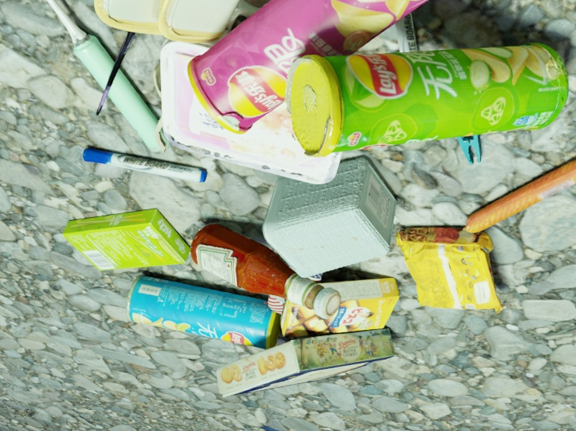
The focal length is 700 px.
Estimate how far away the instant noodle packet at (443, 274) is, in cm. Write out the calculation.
Opposite edges: (397, 244), (492, 244)
Actual span parallel to the image plane ≈ 11.1 cm
Apparent span = 492 − 397 = 95 px
Depth = focal length × actual span ÷ apparent span = 700 × 11.1 ÷ 95 = 81.8 cm
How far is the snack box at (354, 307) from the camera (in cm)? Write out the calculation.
Opposite edges: (283, 312), (398, 301)
Actual span parallel to the image plane ≈ 14.7 cm
Apparent span = √((398 − 283)² + (312 − 301)²) = 116 px
Depth = focal length × actual span ÷ apparent span = 700 × 14.7 ÷ 116 = 88.7 cm
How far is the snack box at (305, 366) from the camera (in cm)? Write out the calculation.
Opposite edges: (216, 375), (393, 344)
Actual span parallel to the image plane ≈ 25.1 cm
Apparent span = √((393 − 216)² + (375 − 344)²) = 180 px
Depth = focal length × actual span ÷ apparent span = 700 × 25.1 ÷ 180 = 97.6 cm
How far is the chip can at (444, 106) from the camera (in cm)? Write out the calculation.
Opposite edges: (287, 106), (568, 92)
Actual span parallel to the image plane ≈ 21.4 cm
Apparent span = √((568 − 287)² + (106 − 92)²) = 281 px
Depth = focal length × actual span ÷ apparent span = 700 × 21.4 ÷ 281 = 53.3 cm
